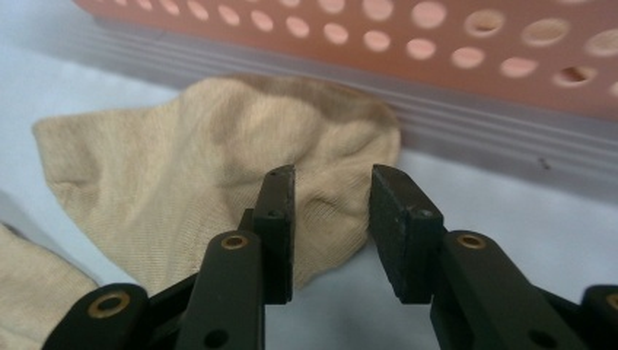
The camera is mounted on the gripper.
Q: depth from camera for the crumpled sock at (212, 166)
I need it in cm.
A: 11.2
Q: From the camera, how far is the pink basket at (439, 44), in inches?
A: 4.0
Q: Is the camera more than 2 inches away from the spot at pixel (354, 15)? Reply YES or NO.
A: YES.
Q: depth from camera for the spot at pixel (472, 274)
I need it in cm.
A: 6.0
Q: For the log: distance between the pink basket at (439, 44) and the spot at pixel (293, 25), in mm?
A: 53
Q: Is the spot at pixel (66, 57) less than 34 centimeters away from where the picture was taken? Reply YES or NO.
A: YES.
